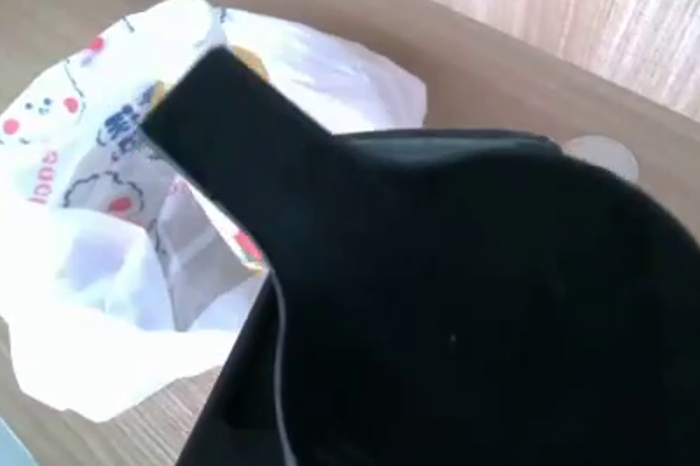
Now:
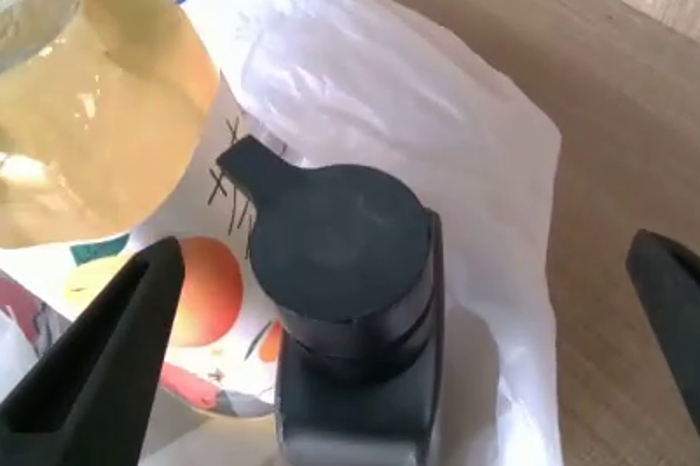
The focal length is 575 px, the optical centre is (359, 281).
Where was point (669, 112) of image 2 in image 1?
[495, 78]
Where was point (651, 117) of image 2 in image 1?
[485, 82]
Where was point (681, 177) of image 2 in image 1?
[503, 114]
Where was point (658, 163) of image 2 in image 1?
[490, 108]
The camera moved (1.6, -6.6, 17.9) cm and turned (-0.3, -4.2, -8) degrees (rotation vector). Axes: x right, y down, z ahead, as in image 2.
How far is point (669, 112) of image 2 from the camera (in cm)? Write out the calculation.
In image 1: (495, 78)
Lens distortion: small
Corrected for the turn = (495, 78) rotated by (0.3, 4.2, 8) degrees = (569, 94)
Disparity in x = 569 - 669 = -100 px
Pixels from centre = 569 - 359 = 210 px
Depth = (focal length * move right - pixels from centre * move ahead) / disparity = (575 * 1.6 - 210 * 17.9) / (-100) = (920 - 3759) / (-100) = -2839 / (-100) = 28.4 cm
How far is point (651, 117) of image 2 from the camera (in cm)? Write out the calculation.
In image 1: (485, 82)
Lens distortion: small
Corrected for the turn = (485, 82) rotated by (0.3, 4.2, 8) degrees = (558, 97)
Disparity in x = 558 - 651 = -93 px
Pixels from centre = 558 - 359 = 199 px
Depth = (focal length * move right - pixels from centre * move ahead) / disparity = (575 * 1.6 - 199 * 17.9) / (-93) = (920 - 3562.1) / (-93) = -2642.1 / (-93) = 28.4 cm
